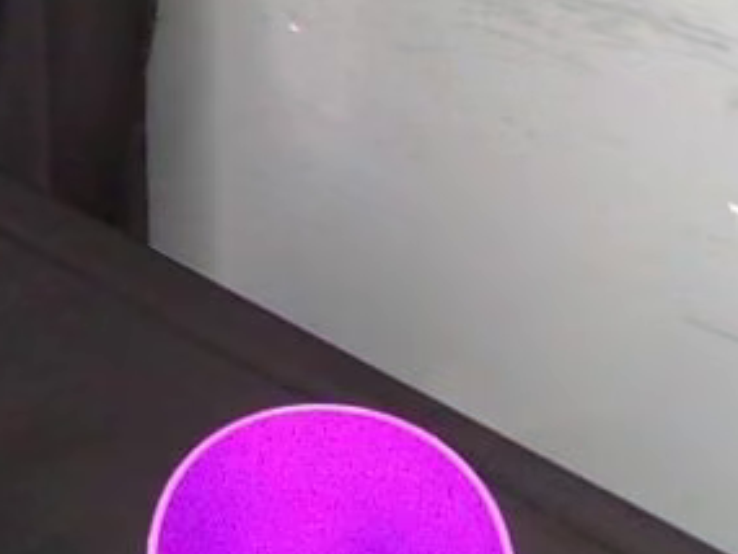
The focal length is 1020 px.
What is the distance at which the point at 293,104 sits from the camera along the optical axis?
0.91 m

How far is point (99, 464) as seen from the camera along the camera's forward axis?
18.68 inches

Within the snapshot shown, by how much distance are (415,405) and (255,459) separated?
1.197 ft

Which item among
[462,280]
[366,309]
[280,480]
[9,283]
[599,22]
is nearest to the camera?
[280,480]

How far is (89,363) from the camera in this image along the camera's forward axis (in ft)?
1.79

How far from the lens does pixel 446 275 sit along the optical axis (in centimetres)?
85.7

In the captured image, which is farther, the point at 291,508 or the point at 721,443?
the point at 721,443

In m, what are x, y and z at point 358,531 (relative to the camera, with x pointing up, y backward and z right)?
(-0.047, -0.186, -0.002)

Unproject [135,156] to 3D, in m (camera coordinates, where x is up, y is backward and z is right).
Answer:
(0.102, -0.851, -0.198)

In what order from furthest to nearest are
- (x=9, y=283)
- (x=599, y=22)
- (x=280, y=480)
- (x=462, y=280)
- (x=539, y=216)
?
1. (x=462, y=280)
2. (x=539, y=216)
3. (x=599, y=22)
4. (x=9, y=283)
5. (x=280, y=480)

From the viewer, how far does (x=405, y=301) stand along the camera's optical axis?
897 mm

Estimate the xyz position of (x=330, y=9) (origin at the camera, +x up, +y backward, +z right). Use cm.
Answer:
(22.0, -84.4, -3.3)

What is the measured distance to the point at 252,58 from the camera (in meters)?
0.92

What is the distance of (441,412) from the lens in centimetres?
53.3

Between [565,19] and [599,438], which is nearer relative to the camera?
[565,19]

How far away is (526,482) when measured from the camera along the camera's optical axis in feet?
1.61

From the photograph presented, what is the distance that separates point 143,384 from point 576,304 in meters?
0.37

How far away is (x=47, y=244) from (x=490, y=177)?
0.34 m

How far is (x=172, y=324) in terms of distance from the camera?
0.59 m

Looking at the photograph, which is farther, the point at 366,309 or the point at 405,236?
the point at 366,309

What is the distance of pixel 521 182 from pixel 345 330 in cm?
25.7

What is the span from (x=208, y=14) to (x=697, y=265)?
1.618 feet

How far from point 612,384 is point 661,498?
9.4 cm
